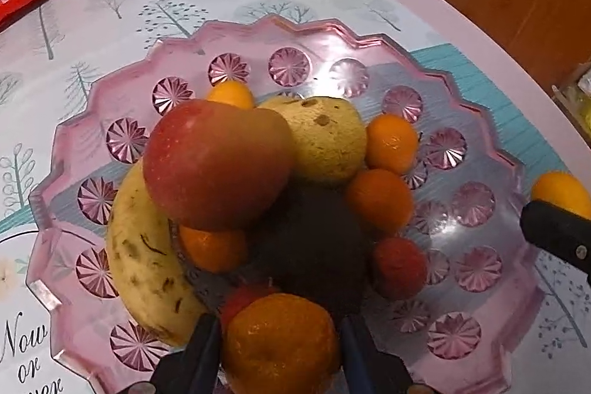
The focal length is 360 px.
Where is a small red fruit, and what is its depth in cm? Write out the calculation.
Pixel: (398, 268)
Endpoints: (398, 236), (402, 300)
Size in the image = √((402 - 398)² + (300 - 236)²) = 64 px
Actual size ≈ 3.4 cm
Distance = focal length · actual size / size in the image = 360 · 3.4 / 64 = 19.1 cm
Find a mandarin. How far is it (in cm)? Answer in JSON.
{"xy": [278, 359], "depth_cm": 10.2}
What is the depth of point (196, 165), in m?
0.137
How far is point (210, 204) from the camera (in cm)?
14.4
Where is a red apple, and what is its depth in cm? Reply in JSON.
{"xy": [219, 165], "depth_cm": 13.9}
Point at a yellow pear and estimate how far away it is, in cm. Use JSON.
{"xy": [325, 141], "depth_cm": 17.7}
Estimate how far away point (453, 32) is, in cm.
35.7
